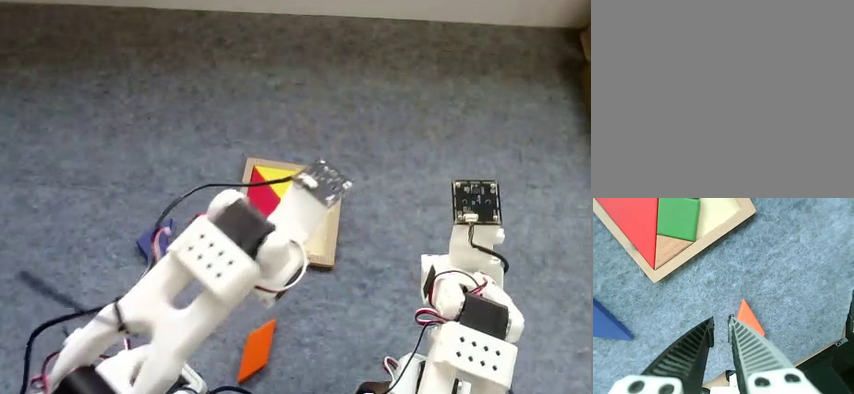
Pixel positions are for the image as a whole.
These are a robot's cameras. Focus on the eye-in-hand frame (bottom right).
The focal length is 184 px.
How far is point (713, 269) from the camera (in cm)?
19.0
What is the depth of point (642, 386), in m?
0.072
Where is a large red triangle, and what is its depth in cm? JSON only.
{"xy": [636, 226], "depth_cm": 16.8}
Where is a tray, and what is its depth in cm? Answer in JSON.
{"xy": [715, 235], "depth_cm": 17.1}
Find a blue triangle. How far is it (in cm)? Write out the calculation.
Pixel: (607, 325)
Opposite edges: (596, 336), (614, 316)
Size in the image = sqrt((614 - 596)^2 + (336 - 316)^2) = 27 px
Actual size: about 3.2 cm
Distance from the camera = focal length * actual size / size in the image = 184 * 3.2 / 27 = 21.8 cm
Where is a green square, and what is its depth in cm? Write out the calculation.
Pixel: (678, 219)
Opposite edges: (658, 217), (697, 219)
Size in the image = sqrt((697 - 658)^2 + (219 - 217)^2) = 39 px
Actual size: about 3.5 cm
Distance from the camera = focal length * actual size / size in the image = 184 * 3.5 / 39 = 16.5 cm
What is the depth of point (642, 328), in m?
0.217
